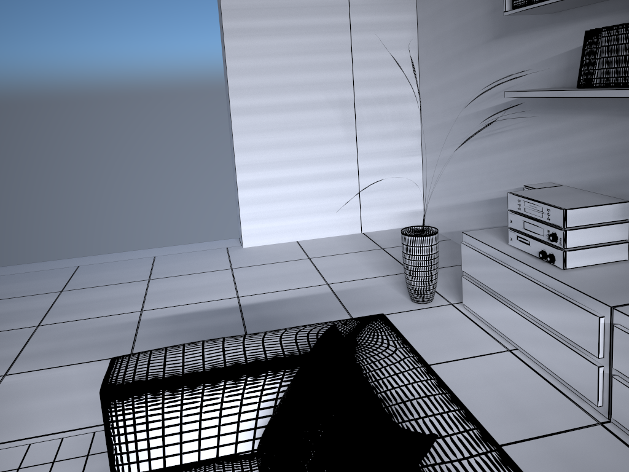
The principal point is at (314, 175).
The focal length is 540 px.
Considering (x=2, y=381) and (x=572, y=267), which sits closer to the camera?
(x=572, y=267)

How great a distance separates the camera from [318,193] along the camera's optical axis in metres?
4.72

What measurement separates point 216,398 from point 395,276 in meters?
2.35

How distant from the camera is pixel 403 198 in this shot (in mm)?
4899

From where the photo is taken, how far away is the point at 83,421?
226 centimetres

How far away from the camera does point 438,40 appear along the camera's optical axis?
4.33m

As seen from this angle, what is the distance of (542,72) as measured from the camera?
3096mm

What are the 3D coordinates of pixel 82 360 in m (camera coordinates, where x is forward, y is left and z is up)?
(2.80, 1.20, -0.95)

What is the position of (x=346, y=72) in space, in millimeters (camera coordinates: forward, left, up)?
(4619, -275, 883)

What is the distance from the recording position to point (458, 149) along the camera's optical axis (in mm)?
4186

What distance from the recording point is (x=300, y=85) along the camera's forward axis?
4548 millimetres

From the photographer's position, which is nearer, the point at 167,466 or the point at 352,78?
the point at 167,466

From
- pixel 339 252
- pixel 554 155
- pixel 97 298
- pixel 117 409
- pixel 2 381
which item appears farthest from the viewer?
pixel 339 252

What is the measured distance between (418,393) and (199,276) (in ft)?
9.44

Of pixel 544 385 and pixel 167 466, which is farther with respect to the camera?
pixel 544 385

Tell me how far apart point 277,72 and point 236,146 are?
2.29ft

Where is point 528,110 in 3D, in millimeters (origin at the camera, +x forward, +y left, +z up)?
(3258, -1288, 390)

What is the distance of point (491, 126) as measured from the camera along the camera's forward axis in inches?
145

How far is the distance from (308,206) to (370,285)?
4.26 feet

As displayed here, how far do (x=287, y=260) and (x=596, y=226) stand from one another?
240 centimetres

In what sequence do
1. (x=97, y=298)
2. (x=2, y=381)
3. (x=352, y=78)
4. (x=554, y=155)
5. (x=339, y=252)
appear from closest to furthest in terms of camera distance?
(x=2, y=381) → (x=554, y=155) → (x=97, y=298) → (x=339, y=252) → (x=352, y=78)

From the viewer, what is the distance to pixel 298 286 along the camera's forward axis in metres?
3.64

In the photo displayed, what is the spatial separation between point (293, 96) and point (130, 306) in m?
2.11
